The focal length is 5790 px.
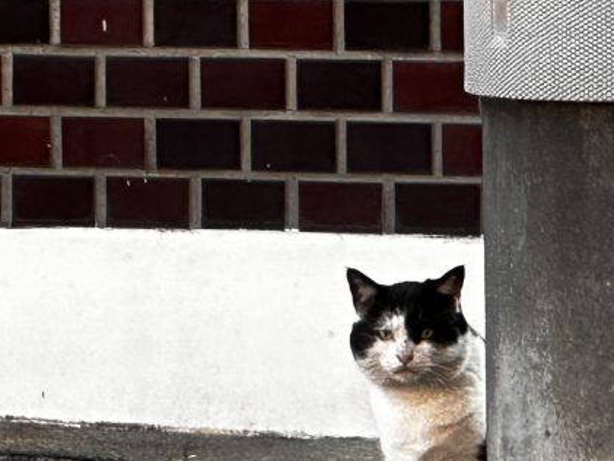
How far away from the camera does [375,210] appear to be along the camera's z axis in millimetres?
14906

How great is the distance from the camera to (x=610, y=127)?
1072cm

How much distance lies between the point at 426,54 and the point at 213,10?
22.9 inches

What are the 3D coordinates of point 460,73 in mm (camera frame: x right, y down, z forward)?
(389, -399, 14744)

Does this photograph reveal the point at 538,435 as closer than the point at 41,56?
Yes

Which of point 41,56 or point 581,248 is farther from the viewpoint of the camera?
point 41,56

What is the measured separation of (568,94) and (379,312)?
1.55 metres

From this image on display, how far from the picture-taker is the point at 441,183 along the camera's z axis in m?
14.8

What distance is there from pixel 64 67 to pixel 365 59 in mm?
835

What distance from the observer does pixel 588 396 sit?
35.6 feet

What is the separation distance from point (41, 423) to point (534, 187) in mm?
4531

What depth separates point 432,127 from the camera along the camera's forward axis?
48.6 ft

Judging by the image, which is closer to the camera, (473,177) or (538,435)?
(538,435)

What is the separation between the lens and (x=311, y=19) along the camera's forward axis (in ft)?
48.7

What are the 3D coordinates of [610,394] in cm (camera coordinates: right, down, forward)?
(57, 31, 1082)

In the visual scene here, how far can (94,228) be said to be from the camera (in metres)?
15.2

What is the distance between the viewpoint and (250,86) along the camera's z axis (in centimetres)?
1497

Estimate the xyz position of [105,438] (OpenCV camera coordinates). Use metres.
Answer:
(-0.52, 0.54, 14.96)

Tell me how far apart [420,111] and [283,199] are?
445 mm

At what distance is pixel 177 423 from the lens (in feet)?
49.6

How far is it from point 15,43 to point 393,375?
11.1 feet
